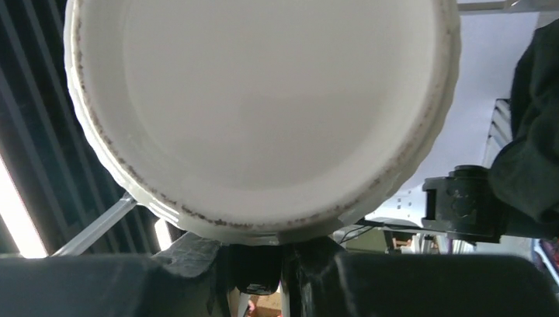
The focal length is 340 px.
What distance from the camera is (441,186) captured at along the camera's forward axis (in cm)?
42.1

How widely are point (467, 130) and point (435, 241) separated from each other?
0.666m

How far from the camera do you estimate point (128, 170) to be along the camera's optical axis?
0.249 ft

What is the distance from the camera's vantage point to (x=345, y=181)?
0.261 feet

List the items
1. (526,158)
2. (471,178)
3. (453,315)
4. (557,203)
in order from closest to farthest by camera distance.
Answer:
(453,315) < (557,203) < (526,158) < (471,178)

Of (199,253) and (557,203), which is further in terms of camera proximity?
(557,203)

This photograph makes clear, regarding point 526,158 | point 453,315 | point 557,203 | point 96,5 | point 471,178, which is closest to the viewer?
point 453,315

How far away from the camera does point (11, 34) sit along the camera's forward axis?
2.304 m

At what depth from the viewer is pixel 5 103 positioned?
2.335 m

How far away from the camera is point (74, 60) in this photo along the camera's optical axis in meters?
0.073

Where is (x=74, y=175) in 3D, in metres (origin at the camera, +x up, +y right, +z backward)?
(-0.147, -1.806, -2.868)

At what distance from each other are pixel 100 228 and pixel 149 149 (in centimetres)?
102.9

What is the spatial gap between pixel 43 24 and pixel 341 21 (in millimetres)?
3230

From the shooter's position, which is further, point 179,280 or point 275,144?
point 275,144

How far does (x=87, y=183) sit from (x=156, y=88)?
331.1cm

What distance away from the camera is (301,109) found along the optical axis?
3.35 inches

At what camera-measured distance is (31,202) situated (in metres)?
2.661

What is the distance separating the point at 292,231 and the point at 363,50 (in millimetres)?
48

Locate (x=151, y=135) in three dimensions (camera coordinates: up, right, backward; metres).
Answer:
(0.006, -0.031, -0.081)

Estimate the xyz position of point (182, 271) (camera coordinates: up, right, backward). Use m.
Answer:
(-0.021, -0.018, -0.062)

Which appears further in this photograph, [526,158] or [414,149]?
[526,158]

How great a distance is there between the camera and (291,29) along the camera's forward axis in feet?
0.286

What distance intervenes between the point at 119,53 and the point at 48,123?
10.236 feet
